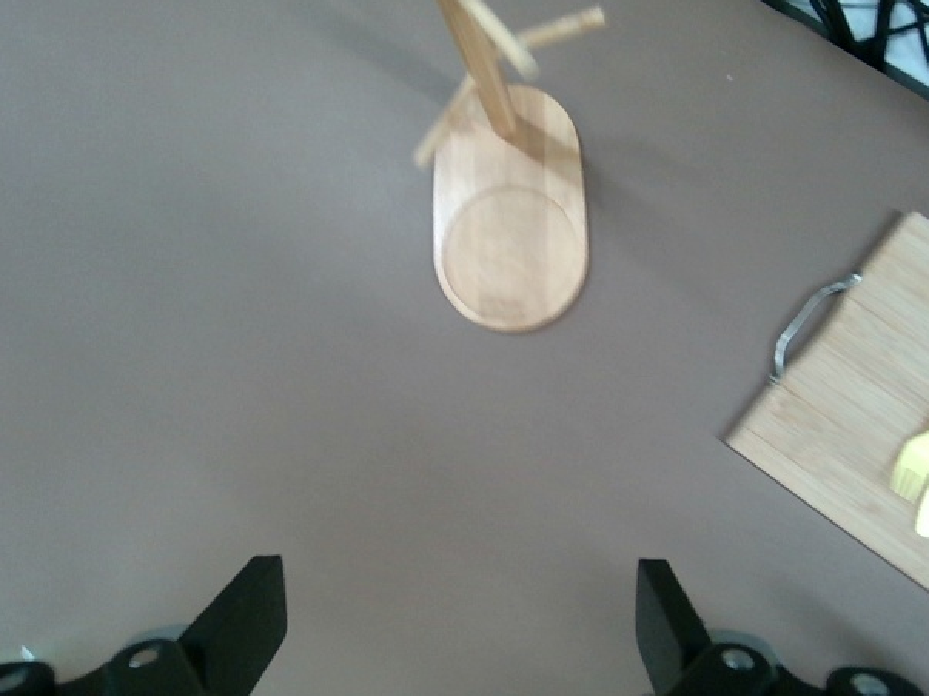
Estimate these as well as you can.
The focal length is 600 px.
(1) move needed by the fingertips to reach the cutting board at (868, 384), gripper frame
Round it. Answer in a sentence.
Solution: The hand-frame displacement from the fingertips to the cutting board at (868, 384) is 31 centimeters to the right, 2 centimeters up and 32 centimeters forward.
